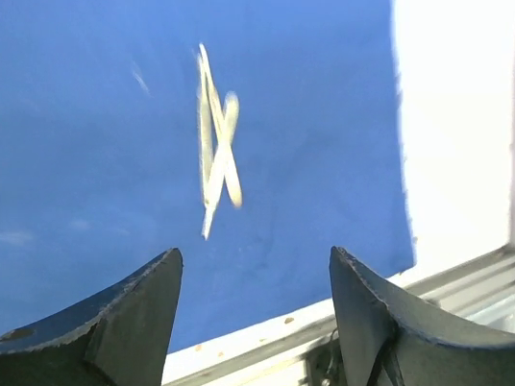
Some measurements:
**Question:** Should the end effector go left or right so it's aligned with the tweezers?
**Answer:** left

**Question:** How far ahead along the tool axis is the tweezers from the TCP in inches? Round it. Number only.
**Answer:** 7

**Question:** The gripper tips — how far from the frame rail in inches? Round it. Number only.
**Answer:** 12

